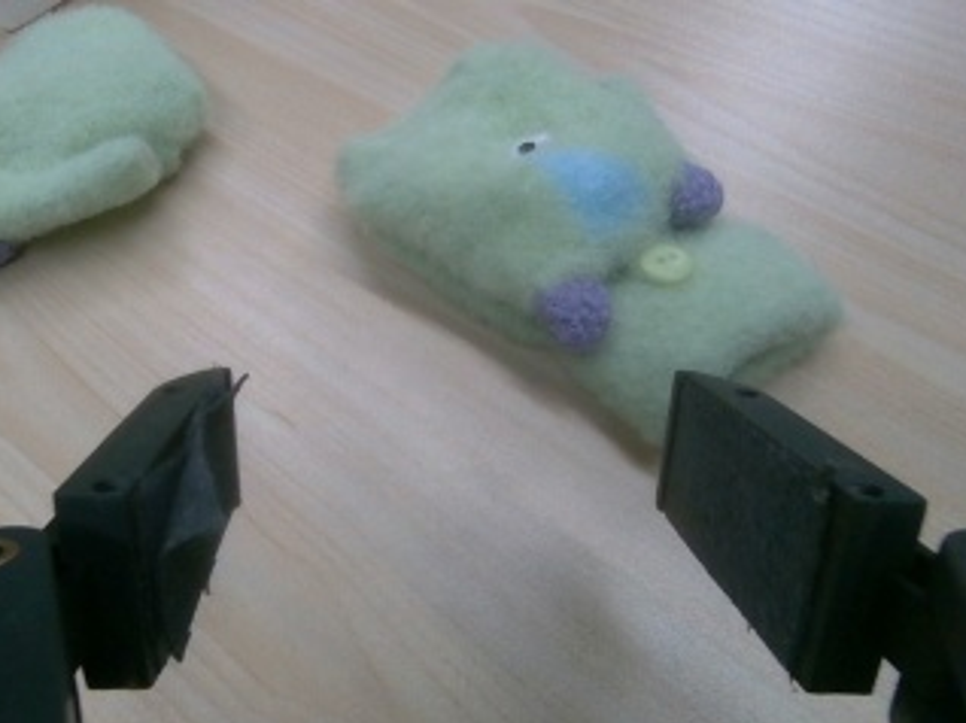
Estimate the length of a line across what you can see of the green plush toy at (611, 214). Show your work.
True size: about 5.7 cm
Opposite edges: (497, 326), (678, 150)
Apparent size = sqrt((678 - 497)^2 + (326 - 150)^2) = 252 px
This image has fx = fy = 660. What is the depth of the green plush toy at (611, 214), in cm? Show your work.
Distance from the camera = focal length * true size / apparent size = 660 * 5.7 / 252 = 14.9 cm
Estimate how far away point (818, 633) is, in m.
0.067
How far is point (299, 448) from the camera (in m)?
0.147
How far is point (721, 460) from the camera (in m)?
0.083
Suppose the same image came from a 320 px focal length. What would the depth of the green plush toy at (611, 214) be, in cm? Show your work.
Distance from the camera = focal length * true size / apparent size = 320 * 5.7 / 252 = 7.2 cm
